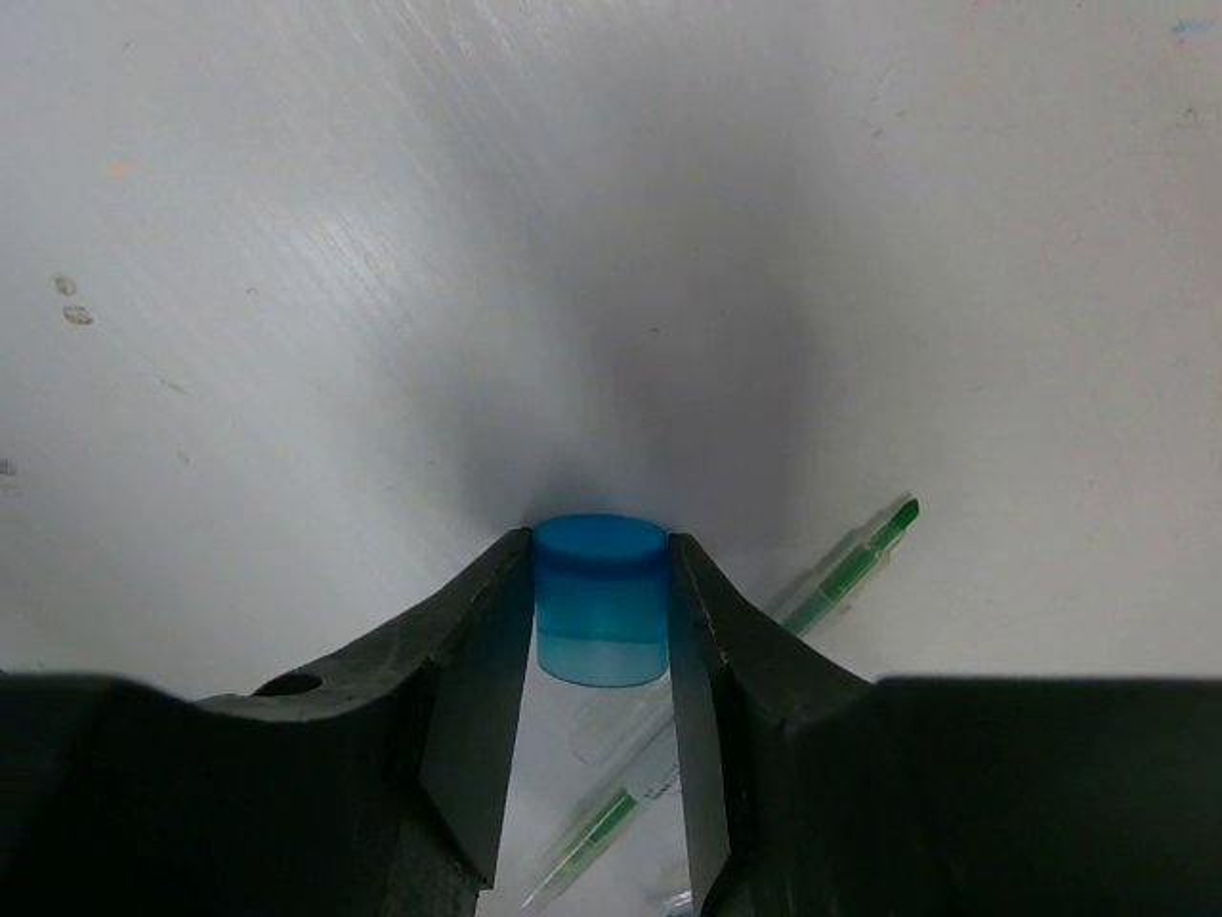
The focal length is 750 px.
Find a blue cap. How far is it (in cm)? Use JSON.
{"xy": [600, 564], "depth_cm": 13.8}
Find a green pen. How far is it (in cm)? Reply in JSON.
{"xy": [646, 778], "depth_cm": 17.7}
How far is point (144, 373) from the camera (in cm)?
13.4
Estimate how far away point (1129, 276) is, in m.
0.126
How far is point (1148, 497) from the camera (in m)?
0.145
